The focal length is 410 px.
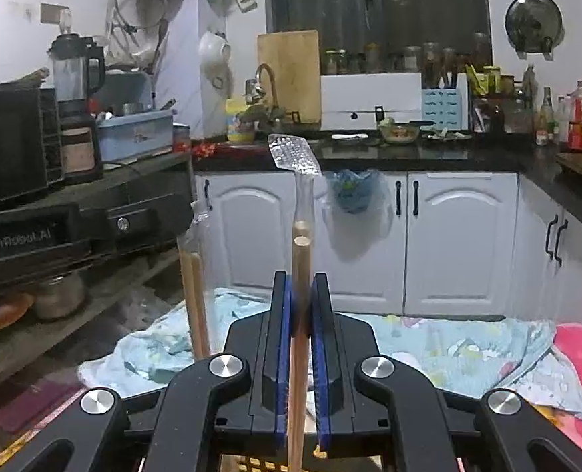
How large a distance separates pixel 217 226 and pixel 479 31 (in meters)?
1.533

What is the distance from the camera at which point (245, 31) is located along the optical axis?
6.285 ft

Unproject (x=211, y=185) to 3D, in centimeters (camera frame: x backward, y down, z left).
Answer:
(-163.0, -20.0, 32.3)

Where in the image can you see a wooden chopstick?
(300, 348)

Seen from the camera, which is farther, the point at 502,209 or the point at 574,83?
the point at 574,83

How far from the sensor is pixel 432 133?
1736mm

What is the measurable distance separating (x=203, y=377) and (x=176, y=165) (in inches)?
63.61

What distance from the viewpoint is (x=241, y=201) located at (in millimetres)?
1614

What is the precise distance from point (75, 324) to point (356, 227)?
3.351 ft

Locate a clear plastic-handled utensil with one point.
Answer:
(297, 161)

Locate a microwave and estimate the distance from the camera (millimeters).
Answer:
(3, 148), 773 millimeters

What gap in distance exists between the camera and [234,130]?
1997 millimetres

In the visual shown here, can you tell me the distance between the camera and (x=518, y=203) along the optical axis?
1304 mm

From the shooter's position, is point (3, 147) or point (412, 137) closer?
point (3, 147)

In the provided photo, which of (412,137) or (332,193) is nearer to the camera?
(332,193)

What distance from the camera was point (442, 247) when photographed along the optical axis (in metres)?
1.449

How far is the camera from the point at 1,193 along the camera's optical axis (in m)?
0.785

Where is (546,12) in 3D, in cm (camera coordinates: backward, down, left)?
(-140.6, -99.2, -118.5)

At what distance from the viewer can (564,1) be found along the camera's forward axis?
1.386 metres

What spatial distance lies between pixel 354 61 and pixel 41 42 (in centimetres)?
143.5
